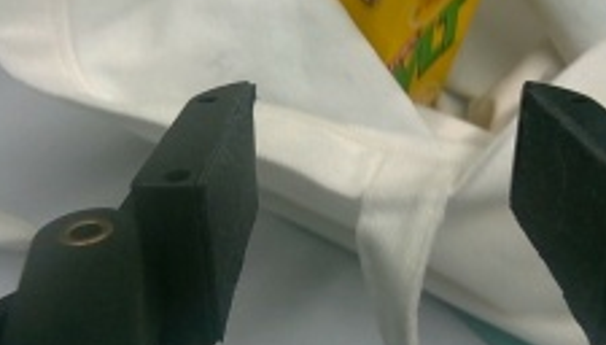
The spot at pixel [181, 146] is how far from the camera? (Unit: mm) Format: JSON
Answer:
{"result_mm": 90}
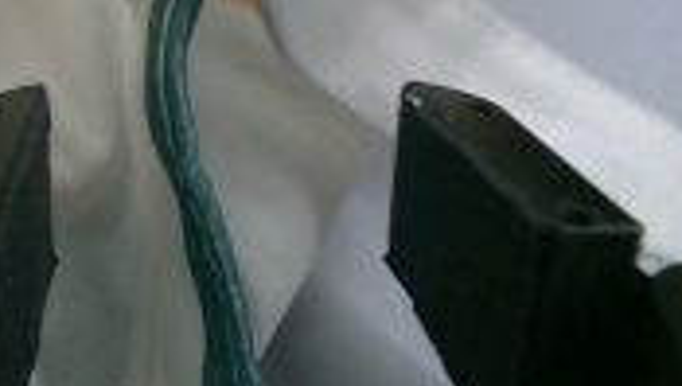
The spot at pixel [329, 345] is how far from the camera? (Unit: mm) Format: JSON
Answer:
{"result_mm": 161}
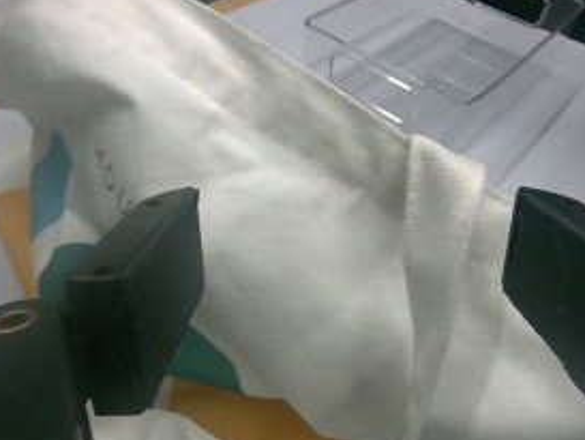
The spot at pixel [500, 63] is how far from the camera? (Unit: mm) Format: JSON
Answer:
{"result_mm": 507}
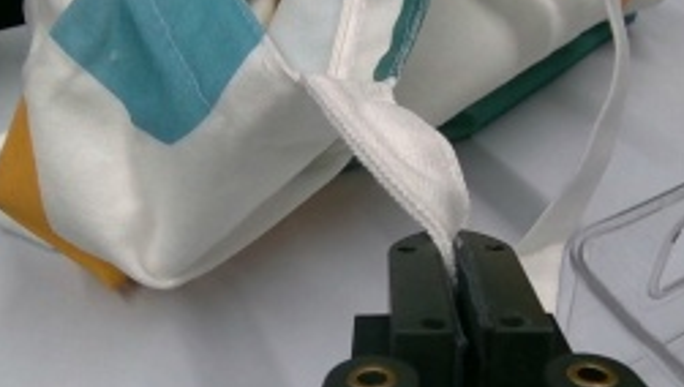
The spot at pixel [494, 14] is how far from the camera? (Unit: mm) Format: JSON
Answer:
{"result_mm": 252}
